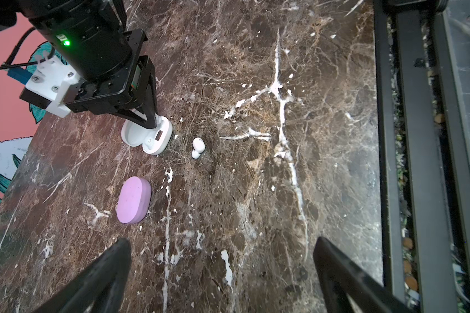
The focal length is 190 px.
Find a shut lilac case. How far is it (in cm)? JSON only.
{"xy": [134, 200], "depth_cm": 25.7}
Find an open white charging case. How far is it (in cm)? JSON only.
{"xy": [148, 137], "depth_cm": 29.4}
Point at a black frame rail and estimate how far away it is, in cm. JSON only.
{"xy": [409, 152], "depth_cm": 17.9}
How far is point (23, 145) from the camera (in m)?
0.494
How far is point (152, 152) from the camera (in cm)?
28.5
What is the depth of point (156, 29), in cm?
42.5
